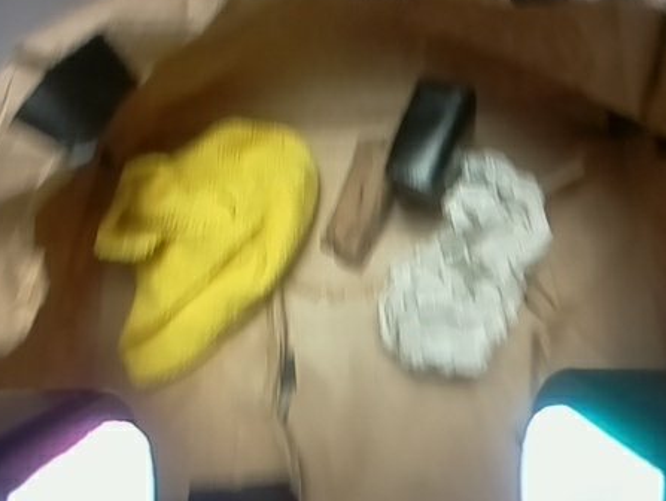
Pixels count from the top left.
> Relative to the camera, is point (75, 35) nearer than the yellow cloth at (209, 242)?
yes
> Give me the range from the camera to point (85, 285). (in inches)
7.2 in
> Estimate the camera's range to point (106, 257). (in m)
0.190 m
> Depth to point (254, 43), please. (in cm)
19.2 cm
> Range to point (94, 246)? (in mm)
187 mm
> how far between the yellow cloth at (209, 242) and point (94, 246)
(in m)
0.045 m
